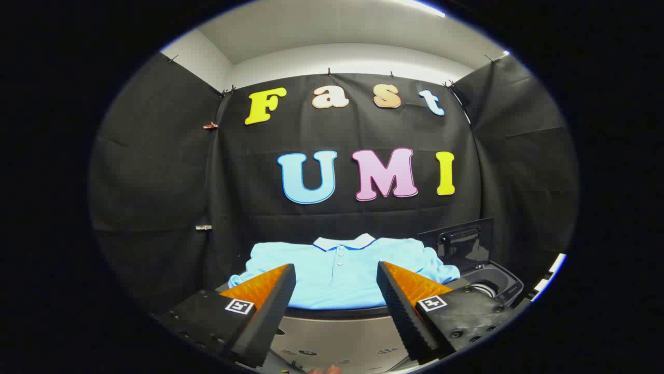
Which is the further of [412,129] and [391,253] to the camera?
[412,129]

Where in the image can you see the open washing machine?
[489, 283]

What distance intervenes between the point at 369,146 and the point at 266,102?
0.739 metres

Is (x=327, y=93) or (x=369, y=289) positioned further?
(x=327, y=93)

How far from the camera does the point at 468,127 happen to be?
2.943 feet

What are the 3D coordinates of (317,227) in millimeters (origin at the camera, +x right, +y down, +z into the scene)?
(-92, 201, 884)

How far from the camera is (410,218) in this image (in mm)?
880

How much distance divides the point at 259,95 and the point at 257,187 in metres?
0.739

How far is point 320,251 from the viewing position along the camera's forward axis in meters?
0.379

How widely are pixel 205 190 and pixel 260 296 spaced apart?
42.49 inches

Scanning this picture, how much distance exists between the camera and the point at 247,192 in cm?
87.9

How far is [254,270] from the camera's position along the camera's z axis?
251 mm

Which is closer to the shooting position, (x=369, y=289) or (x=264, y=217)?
(x=369, y=289)

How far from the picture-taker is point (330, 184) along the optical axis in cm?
89.4

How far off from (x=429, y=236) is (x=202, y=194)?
3.876ft

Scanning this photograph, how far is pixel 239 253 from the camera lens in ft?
2.857

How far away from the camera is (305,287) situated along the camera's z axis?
22.9 cm

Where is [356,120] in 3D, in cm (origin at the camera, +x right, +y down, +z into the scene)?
(12.7, -49.5, 90.9)
